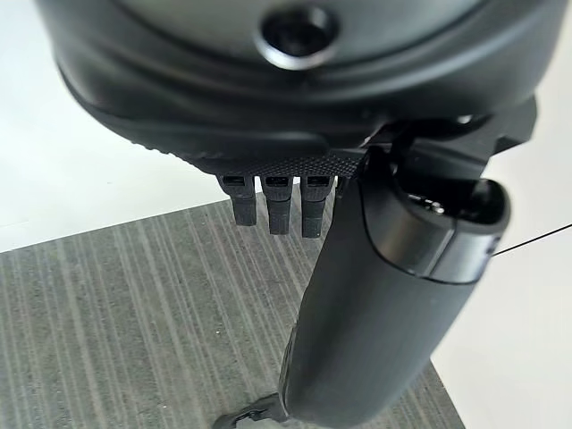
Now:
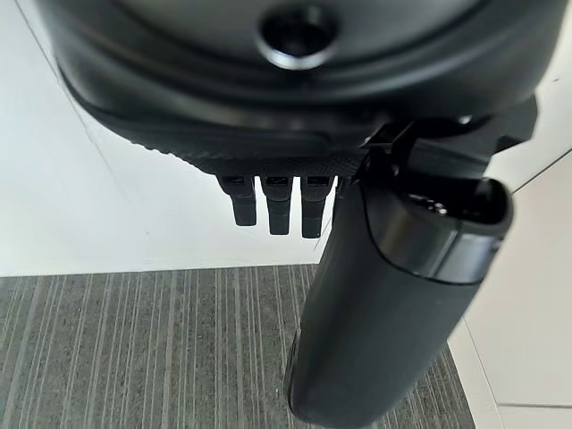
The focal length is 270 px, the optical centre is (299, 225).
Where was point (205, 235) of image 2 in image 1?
[74, 184]
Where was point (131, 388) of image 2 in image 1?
[44, 377]
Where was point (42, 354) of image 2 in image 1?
out of view
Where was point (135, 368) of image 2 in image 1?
[42, 357]
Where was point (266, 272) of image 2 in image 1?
[177, 219]
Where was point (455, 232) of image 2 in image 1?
on the gripper
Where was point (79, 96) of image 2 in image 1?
on the gripper
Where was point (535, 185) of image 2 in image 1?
hidden
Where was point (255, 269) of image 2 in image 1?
[163, 219]
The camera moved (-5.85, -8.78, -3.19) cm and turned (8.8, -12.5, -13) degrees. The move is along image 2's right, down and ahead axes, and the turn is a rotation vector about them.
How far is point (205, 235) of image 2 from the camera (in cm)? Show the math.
Match in image 1: (74, 184)
Lens distortion: small
Without the rotation = (74, 184) rotated by (-8.8, 12.5, 13) degrees = (171, 192)
Parallax in y = 192 - 235 = -43 px
Pixels from centre = 192 - 225 = -33 px
Depth = (focal length · move down - pixels from centre · move ahead) / parallax = (270 · (-8.78) - (-33) · (-3.19)) / (-43) = (-2370.6 - 105.27) / (-43) = -2475.87 / (-43) = 57.6 cm
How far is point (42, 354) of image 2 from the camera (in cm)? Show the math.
Match in image 1: out of view, so can't triangulate
Depth ≈ 56.9 cm
